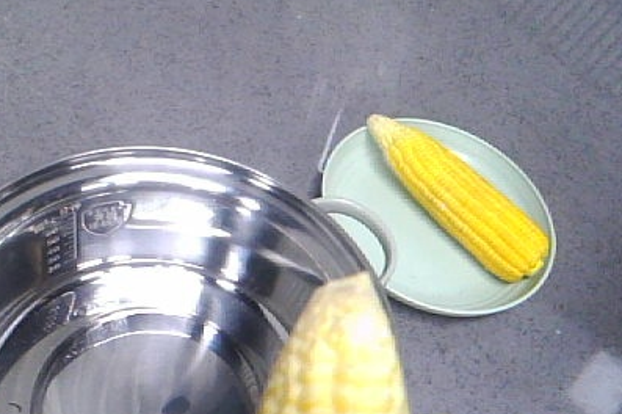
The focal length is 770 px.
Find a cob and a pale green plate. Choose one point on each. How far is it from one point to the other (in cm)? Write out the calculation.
Cob: pixel (462, 201), depth ≈ 60.4 cm
Pale green plate: pixel (437, 279), depth ≈ 60.5 cm
Difference in the image plane ≈ 6.4 cm
Depth difference = 60.5 - 60.4 = 0.1 cm
Distance = √(difference in the image plane² + depth difference²) = √(6.4² + 0.1²) = 6.4 cm
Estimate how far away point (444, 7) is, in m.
0.822
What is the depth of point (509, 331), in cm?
60.1
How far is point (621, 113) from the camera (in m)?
0.795
